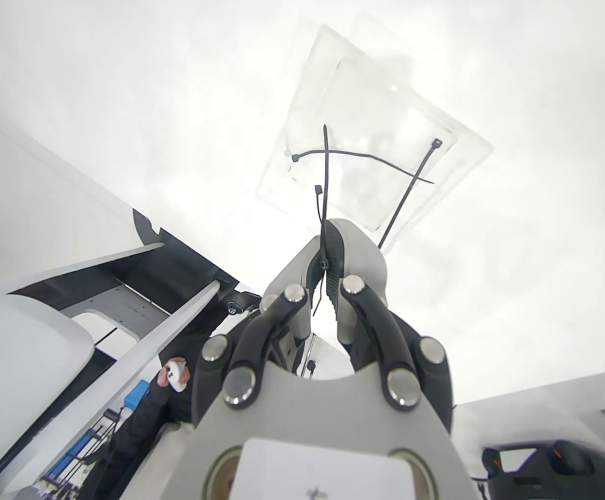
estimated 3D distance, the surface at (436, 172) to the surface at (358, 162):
5cm.
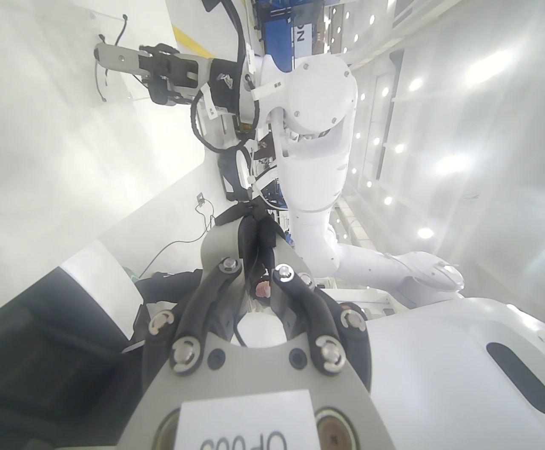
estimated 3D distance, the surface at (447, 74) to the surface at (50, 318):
610cm.
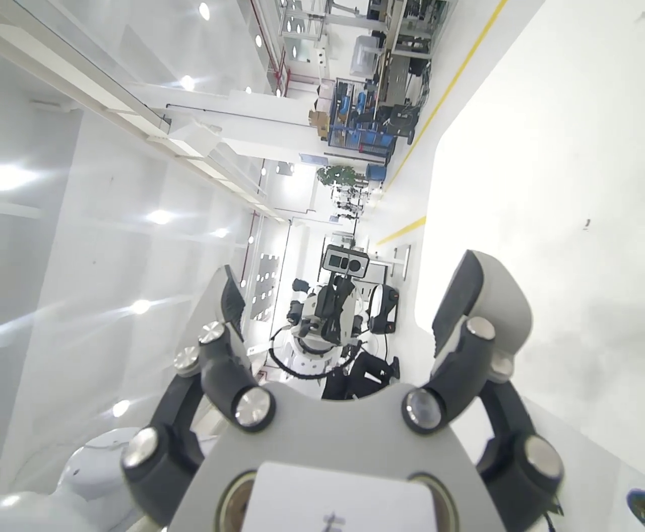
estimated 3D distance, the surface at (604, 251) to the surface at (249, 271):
846cm.
